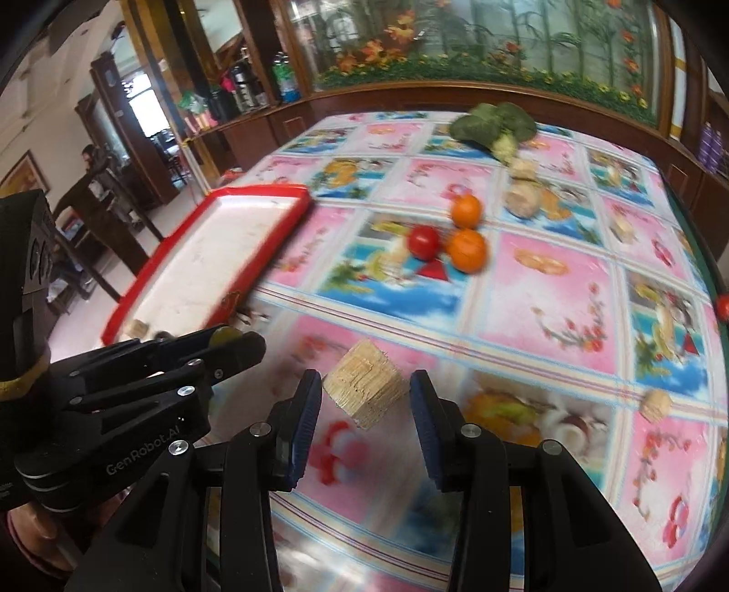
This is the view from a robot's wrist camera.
In a depth map coloured red for near and blue for far, would the tan cut block at (367, 390) be redder than the leafy green vegetable at (494, 122)?
[A] no
[B] yes
[B]
Numbering the items starting from the image's right edge, which gets number 1, the tan cut block at (367, 390) or the leafy green vegetable at (494, 122)?
[A] the leafy green vegetable
[B] the tan cut block
[A]
If the photo is flipped horizontally, on which side of the leafy green vegetable at (494, 122) would the tan cut block at (367, 390) appear: right or left?
[A] right
[B] left
[A]
Would the red tomato at (423, 242) need a longer hook than the tan cut block at (367, 390) to pull it in to the camera?
[A] no
[B] yes
[B]
With y pointing up, when moving the mouse from the leafy green vegetable at (494, 122) to the red tomato at (423, 242), is the vertical offset positive or negative?
[A] positive
[B] negative
[B]
